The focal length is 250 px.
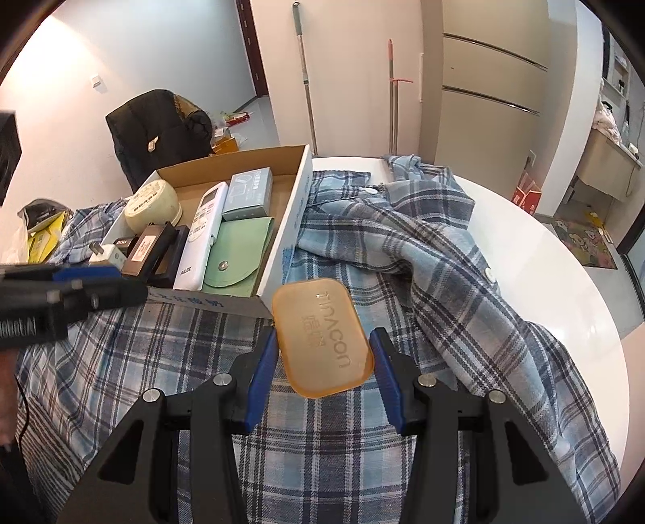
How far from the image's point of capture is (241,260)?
207 mm

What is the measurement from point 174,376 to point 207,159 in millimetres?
251

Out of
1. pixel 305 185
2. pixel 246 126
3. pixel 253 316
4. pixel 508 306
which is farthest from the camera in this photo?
pixel 246 126

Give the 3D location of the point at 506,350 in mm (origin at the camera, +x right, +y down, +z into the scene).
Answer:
(105, 46, 106)

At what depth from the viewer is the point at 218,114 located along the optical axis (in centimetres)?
254.9

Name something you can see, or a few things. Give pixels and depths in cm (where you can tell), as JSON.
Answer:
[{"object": "dark chair", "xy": [153, 129], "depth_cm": 99.1}, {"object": "round white table", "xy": [564, 258]}, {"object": "amber soap bar", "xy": [322, 338], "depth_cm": 11.2}, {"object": "box", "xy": [290, 217], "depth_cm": 19.2}, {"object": "plaid shirt", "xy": [403, 282], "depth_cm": 18.4}]

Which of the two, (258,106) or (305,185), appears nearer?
(305,185)

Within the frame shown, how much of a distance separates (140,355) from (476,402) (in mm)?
246

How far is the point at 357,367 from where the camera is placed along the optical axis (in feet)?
0.342

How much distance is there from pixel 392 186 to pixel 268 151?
0.143 meters

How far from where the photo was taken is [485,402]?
6.1 centimetres

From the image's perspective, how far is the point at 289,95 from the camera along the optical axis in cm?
125.9

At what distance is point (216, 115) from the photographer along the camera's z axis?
8.255ft

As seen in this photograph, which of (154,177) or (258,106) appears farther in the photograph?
(258,106)

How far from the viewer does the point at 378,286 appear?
18.7 centimetres

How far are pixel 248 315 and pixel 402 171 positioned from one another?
22.2 cm

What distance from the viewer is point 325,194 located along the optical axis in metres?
0.243

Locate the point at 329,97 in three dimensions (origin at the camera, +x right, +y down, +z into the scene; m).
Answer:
(0.049, -1.034, 1.238)
